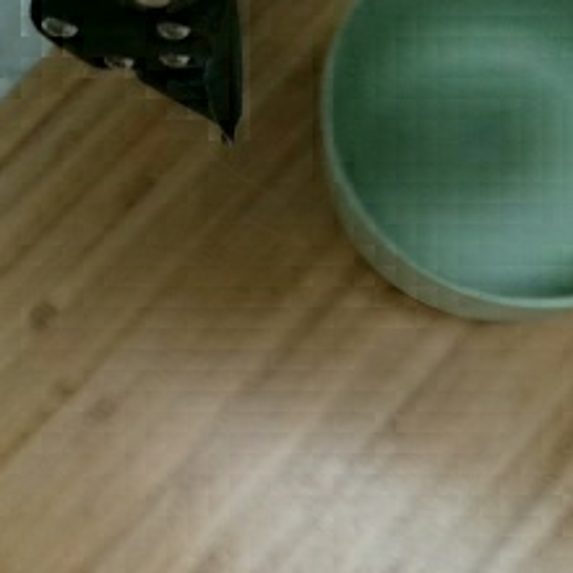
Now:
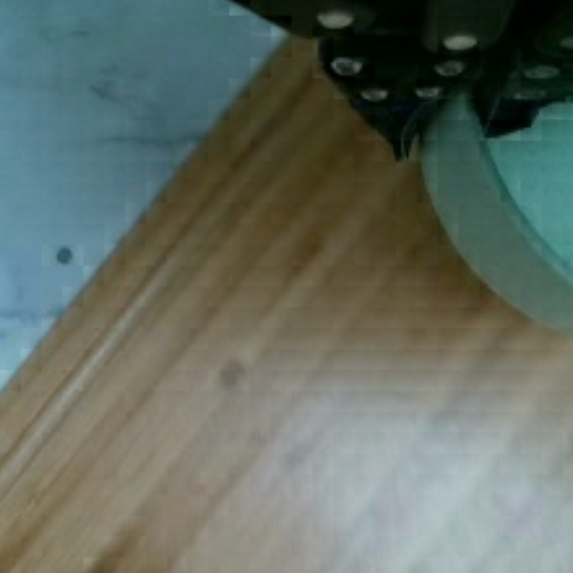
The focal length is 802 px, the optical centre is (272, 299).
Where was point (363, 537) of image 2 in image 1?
[161, 503]
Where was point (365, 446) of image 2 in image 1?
[175, 405]
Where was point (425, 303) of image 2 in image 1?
[255, 259]
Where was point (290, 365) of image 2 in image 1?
[105, 313]
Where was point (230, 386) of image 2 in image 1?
[39, 328]
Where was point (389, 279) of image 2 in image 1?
[220, 231]
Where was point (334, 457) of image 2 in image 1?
[141, 414]
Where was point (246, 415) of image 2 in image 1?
[51, 362]
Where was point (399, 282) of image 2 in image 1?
[231, 235]
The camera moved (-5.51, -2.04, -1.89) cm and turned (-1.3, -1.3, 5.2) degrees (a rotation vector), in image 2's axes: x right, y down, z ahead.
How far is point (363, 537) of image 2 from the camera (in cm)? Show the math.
Match in image 1: (161, 503)
Lens distortion: small
Corrected for the turn = (161, 503) rotated by (1.3, 1.3, -5.2) degrees = (198, 492)
Disparity in x = 198 - 363 = -165 px
Pixels from centre = 198 - 272 = -74 px
Depth = (focal length · move right - pixels from centre · move ahead) / disparity = (802 · (-5.51) - (-74) · (-1.89)) / (-165) = (-4419.02 - 139.86) / (-165) = -4558.88 / (-165) = 27.6 cm
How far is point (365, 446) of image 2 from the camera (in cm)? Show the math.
Match in image 1: (175, 405)
Lens distortion: small
Corrected for the turn = (175, 405) rotated by (1.3, 1.3, -5.2) degrees = (203, 394)
Disparity in x = 203 - 365 = -162 px
Pixels from centre = 203 - 272 = -69 px
Depth = (focal length · move right - pixels from centre · move ahead) / disparity = (802 · (-5.51) - (-69) · (-1.89)) / (-162) = (-4419.02 - 130.41) / (-162) = -4549.43 / (-162) = 28.1 cm
